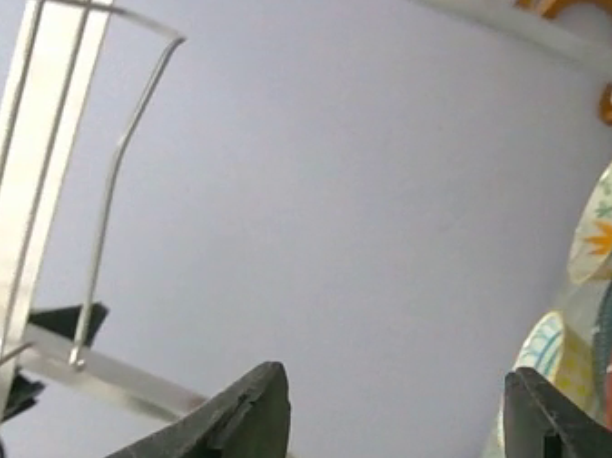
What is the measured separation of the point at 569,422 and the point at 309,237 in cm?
78.7

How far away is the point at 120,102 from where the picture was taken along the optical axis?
2.956 feet

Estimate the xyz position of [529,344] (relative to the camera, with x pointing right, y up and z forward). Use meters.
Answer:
(0.202, -0.104, 0.624)

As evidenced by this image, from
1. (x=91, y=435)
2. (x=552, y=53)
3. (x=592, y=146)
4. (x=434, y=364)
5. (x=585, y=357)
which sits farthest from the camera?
(x=91, y=435)

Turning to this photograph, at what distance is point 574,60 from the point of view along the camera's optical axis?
0.26 metres

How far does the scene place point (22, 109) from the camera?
0.916 ft

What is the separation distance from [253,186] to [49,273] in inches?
11.01

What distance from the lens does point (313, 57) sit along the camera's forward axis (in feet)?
2.81

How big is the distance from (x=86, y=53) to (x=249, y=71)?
60.4 cm

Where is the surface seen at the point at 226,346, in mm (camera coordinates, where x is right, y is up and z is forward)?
(-99, -149, 921)

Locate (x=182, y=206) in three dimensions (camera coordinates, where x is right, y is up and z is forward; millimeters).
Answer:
(-146, 26, 906)

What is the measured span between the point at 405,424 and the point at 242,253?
299 mm

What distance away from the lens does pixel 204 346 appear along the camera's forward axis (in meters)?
0.93

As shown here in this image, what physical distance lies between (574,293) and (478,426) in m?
0.25

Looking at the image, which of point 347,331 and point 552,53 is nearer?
point 552,53

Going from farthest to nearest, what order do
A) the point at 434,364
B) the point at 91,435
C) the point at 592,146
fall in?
the point at 91,435, the point at 434,364, the point at 592,146

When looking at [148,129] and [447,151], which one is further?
[148,129]

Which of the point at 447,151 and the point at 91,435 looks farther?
the point at 91,435

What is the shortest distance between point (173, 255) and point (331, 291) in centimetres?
19.9

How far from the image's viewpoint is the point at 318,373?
2.977 ft

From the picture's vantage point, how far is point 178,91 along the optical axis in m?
0.89

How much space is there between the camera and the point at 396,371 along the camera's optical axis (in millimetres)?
891

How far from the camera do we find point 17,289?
297 mm
